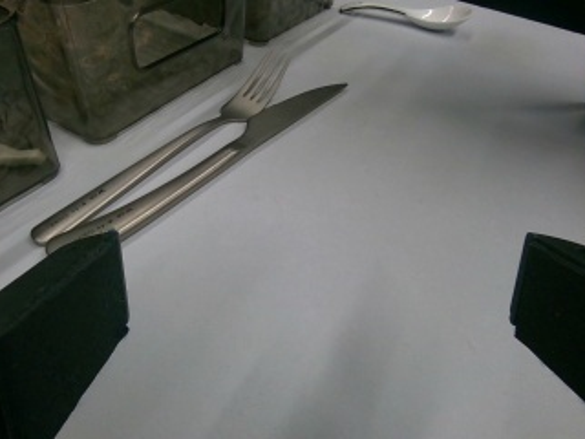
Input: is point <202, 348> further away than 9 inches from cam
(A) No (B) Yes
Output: A
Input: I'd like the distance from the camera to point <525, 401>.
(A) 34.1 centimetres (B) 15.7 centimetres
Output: B
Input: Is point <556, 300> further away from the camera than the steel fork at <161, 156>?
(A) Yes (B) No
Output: B
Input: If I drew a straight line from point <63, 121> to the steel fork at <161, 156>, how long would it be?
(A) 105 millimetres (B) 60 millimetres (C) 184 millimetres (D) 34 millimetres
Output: B
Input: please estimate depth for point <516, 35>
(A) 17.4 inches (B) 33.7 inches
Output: A
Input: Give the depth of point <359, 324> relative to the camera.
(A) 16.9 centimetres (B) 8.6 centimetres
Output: A
